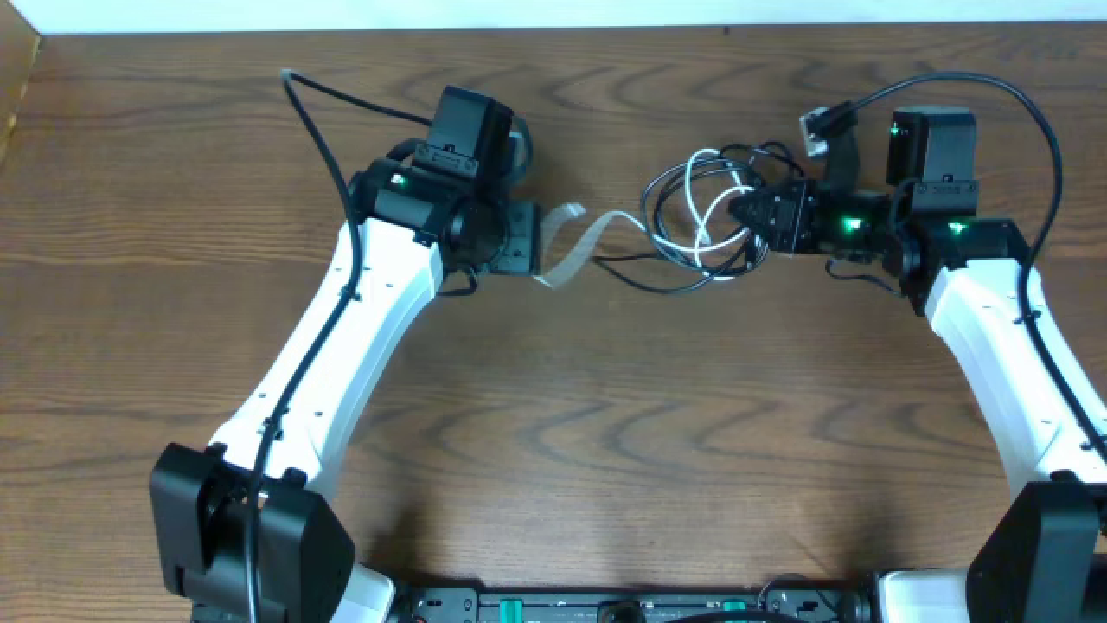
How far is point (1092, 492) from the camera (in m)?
0.42
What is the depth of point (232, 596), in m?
0.45
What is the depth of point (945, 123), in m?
0.59
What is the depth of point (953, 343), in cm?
54.6
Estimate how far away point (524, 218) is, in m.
0.70
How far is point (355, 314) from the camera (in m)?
0.47
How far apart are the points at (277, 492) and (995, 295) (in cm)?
46.2
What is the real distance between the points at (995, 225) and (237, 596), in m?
0.56
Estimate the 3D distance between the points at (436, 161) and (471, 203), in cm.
6.4
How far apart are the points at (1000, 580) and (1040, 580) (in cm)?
3.8
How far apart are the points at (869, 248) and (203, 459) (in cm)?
53.3
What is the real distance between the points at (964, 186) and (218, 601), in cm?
59.0
